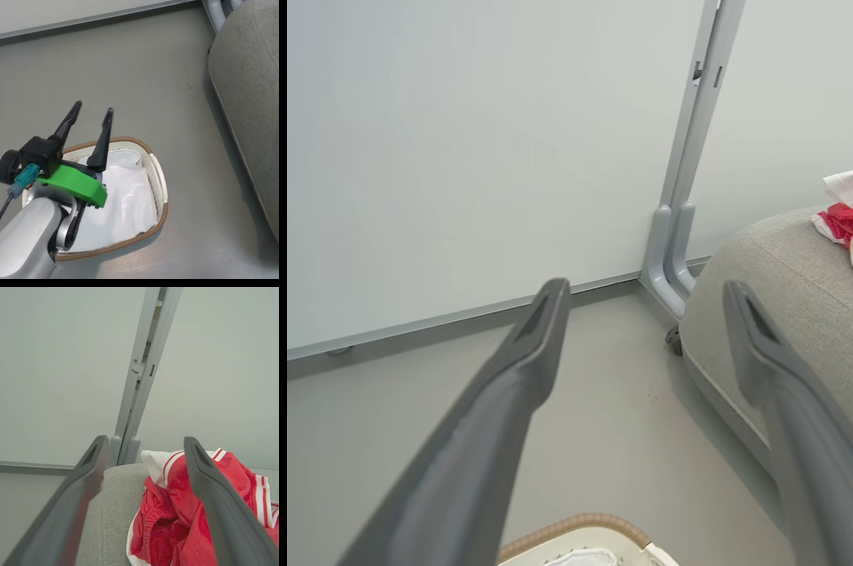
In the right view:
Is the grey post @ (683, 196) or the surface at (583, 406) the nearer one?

The surface at (583, 406) is nearer the lens.

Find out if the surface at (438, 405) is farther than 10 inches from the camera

Yes.

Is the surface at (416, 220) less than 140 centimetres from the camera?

Yes.

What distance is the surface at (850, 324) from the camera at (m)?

It's about 0.381 metres away.

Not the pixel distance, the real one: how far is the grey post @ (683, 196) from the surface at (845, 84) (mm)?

Approximately 490 millimetres.

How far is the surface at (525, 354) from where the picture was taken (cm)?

About 8.9 centimetres.

